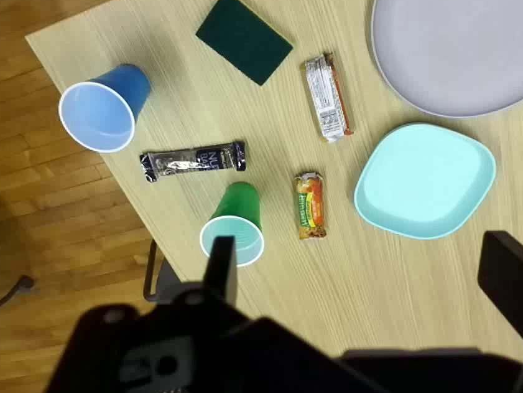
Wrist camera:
The grey plate at (484, 43) is the target. Which way does the silver-and-orange bar at (328, 97) have to move in the image to reach it, right or left?
right
Would the blue cup at (123, 93) have to shift to the right or to the left to be centred horizontally in the shot?
right
in the image, relative to the orange-and-green wrapped bar at (311, 207), is the light-blue square dish at (424, 181) left or right?
right
Estimate the width of the green sponge: is it below 30mm?
Nope
